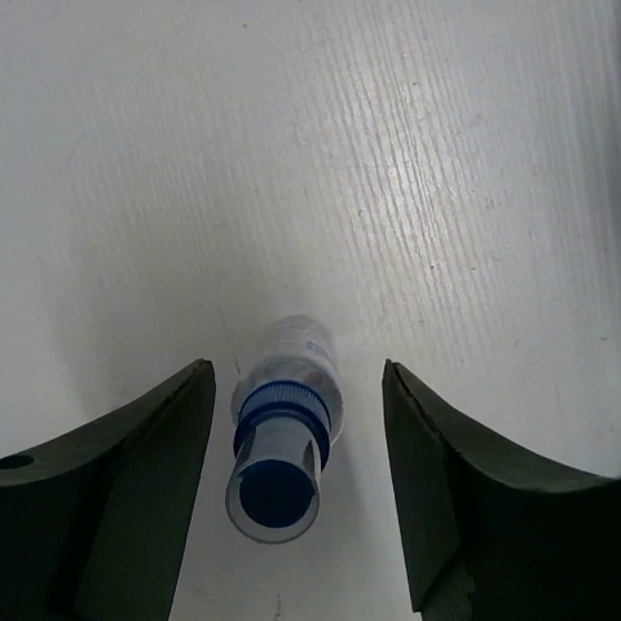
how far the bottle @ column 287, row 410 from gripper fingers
38 millimetres from the fingertips.
